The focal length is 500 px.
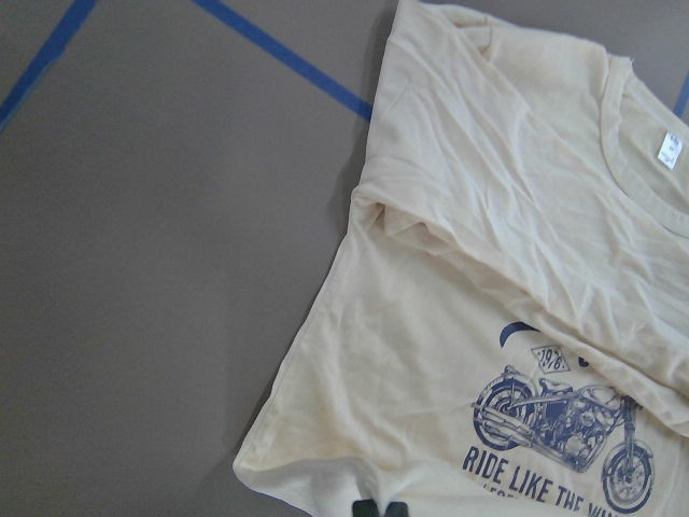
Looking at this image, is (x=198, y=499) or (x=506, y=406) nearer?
(x=198, y=499)

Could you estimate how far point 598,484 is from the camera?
0.372 meters

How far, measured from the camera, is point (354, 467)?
0.663ft

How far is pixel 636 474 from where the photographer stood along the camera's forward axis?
0.386m

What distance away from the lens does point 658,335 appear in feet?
1.276

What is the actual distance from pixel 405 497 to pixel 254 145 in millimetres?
212

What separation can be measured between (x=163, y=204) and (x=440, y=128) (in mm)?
188

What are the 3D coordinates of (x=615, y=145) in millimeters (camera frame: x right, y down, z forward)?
(211, -90, 391)

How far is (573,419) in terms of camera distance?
368 mm

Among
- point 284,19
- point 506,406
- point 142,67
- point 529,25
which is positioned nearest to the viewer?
point 142,67

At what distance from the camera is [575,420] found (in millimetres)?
369

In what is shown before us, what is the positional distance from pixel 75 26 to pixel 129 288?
0.149 m

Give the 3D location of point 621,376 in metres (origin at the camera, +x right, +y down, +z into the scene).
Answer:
(0.212, 0.088, 0.383)

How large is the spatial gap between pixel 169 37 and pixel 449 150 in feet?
0.622

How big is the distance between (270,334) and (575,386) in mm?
231

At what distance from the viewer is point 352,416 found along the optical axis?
316mm

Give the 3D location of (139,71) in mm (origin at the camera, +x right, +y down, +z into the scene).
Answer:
(-118, -109, 288)

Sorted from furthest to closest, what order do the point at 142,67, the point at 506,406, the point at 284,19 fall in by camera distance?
1. the point at 506,406
2. the point at 284,19
3. the point at 142,67

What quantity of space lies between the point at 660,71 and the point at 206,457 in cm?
45.1

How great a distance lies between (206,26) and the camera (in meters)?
0.300

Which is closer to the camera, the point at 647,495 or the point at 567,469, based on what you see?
the point at 567,469

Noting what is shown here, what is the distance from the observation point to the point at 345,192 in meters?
0.324
